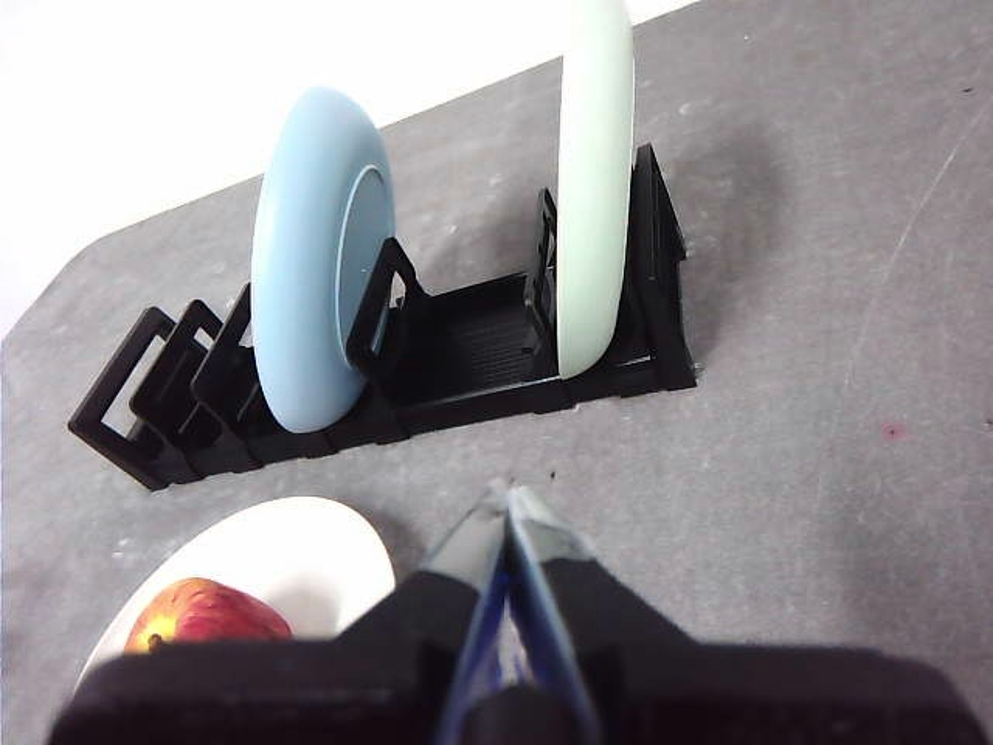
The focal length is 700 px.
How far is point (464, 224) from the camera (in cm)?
58.8
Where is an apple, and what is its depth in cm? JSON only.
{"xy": [197, 609], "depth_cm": 31.7}
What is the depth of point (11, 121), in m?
0.861
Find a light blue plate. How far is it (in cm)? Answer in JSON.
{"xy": [326, 218], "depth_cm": 34.1}
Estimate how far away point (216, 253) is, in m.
0.771
